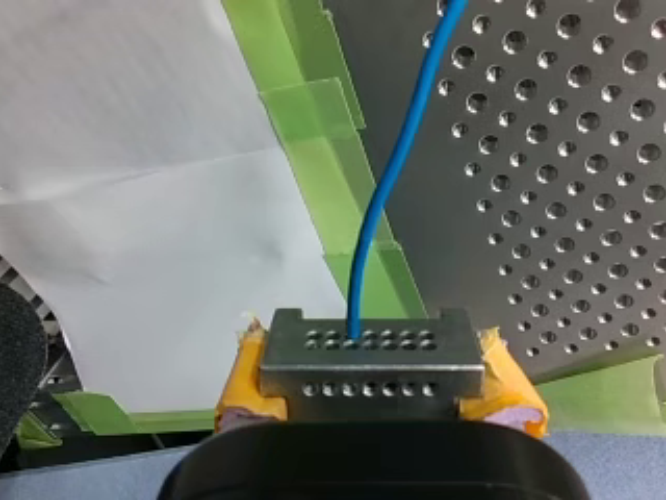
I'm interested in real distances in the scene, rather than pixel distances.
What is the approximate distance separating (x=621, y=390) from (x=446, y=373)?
0.26m

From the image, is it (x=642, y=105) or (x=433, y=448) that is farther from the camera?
(x=642, y=105)

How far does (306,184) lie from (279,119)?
0.04m

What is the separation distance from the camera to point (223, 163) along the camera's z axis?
32.1cm

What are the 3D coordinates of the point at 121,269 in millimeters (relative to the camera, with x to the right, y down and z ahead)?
(-135, 13, 408)

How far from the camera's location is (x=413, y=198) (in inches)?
11.82

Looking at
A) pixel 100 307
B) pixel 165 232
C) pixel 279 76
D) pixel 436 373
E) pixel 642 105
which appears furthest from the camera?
pixel 100 307

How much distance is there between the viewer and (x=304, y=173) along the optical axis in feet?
1.01

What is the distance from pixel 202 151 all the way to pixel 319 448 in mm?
254

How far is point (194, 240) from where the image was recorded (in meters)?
0.36

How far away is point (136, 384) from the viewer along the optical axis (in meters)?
0.49

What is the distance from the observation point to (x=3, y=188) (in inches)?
15.86

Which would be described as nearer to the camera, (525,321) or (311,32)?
(311,32)

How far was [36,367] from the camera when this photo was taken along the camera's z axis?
44.8 centimetres

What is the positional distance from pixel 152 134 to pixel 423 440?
273 mm

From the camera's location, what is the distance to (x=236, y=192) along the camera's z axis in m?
0.33

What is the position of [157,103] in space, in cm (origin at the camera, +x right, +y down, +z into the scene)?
(-8.5, -7.1, 31.1)
